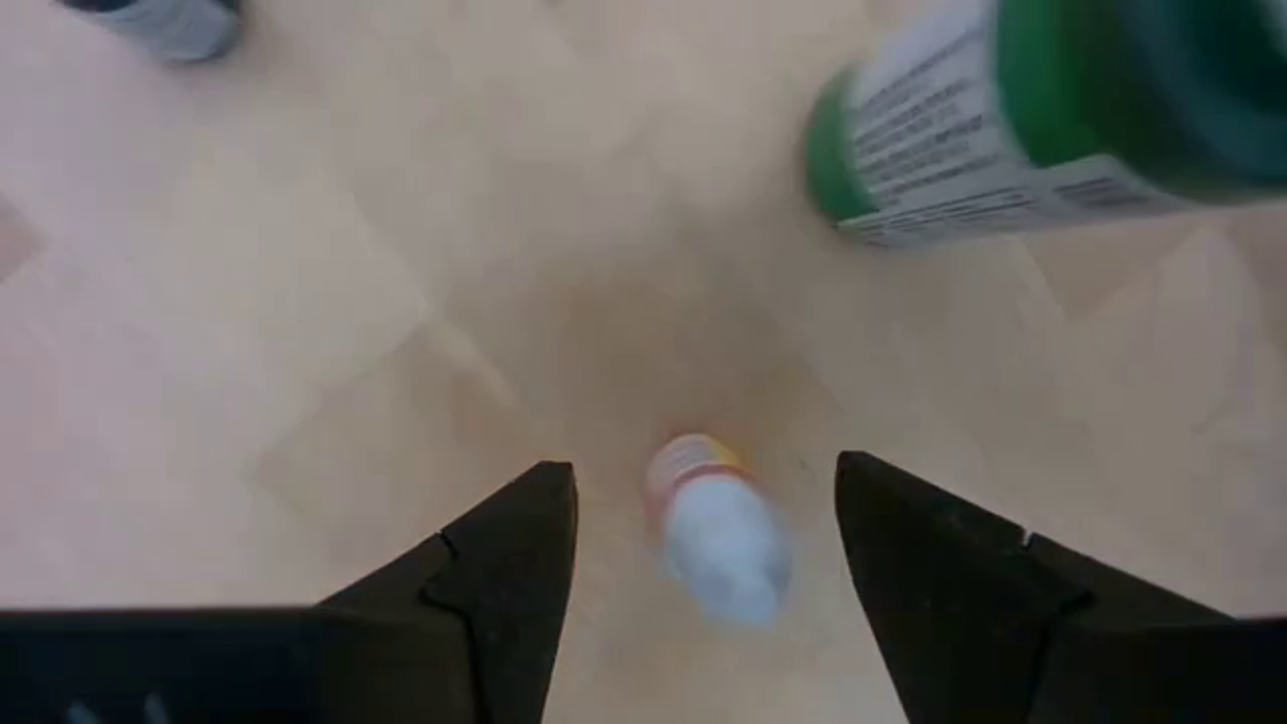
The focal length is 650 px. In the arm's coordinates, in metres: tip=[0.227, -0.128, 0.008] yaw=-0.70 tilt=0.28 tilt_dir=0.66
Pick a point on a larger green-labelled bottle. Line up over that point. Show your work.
Larger green-labelled bottle: at (1006, 121)
Going straight down, the gripper lands at: (692, 453)
Error right in the picture ≈ 0.026 m
Error up in the picture ≈ 0.048 m
Picture right, in the arm's axes = (cos(yaw), sin(yaw)) = (cos(-0.70), sin(-0.70)) = (0.765, -0.644)
Picture up, in the arm's axes = (-sin(yaw), cos(yaw)) = (0.644, 0.765)
Move = error right × picture right + error up × picture up = 0.026 × (0.765, -0.644) + 0.048 × (0.644, 0.765) = (0.051, 0.020) m
New position = tip + move = (0.227, -0.128) + (0.051, 0.020) = (0.278, -0.108) m
Distance to move = √(0.051² + 0.020²) = 0.055 m
Lined up before the move (within 0.02 m)? 0.055 ≥ 0.02, so no
